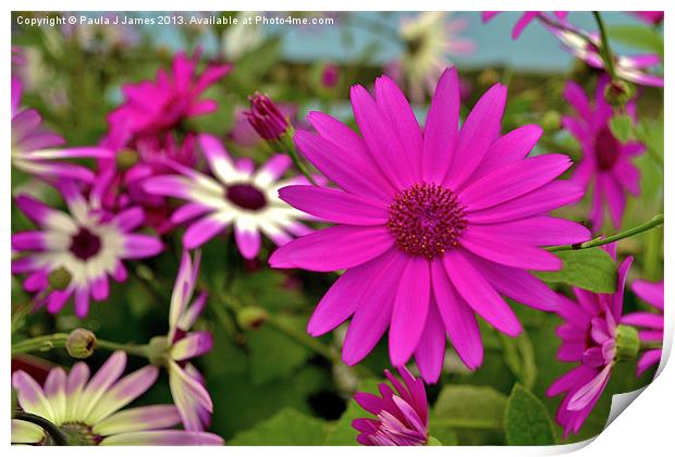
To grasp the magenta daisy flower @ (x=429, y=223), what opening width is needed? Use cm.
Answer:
Around 6.1 cm
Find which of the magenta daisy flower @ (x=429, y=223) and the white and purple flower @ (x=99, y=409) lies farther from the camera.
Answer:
The white and purple flower
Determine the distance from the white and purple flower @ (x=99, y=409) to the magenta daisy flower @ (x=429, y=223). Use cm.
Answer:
Around 9.4 cm
